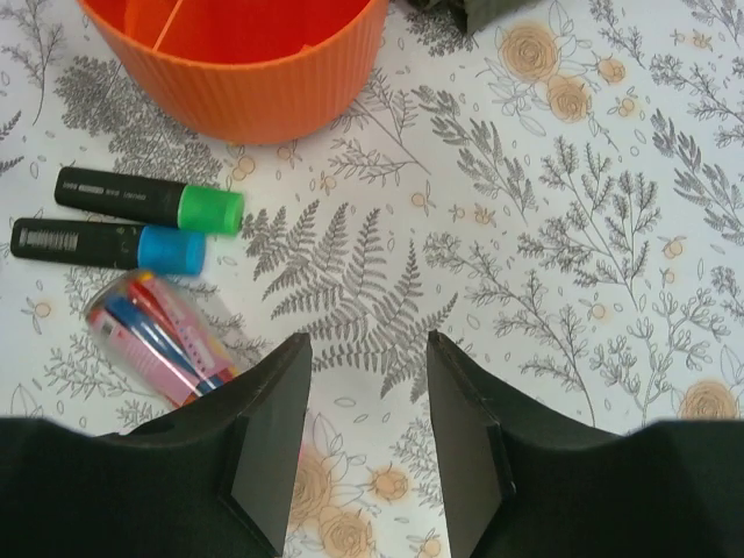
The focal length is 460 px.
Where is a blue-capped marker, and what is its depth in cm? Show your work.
Location: (166, 250)
Edges: (11, 234), (203, 254)
Apparent span = sqrt((203 - 11)^2 + (254 - 234)^2) = 193 px
True span ≈ 10.7 cm
Distance = focal length * true span / apparent span = 460 * 10.7 / 193 = 25.5 cm
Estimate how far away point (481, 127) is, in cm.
29.5
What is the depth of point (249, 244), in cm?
27.7
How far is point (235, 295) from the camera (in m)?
0.274
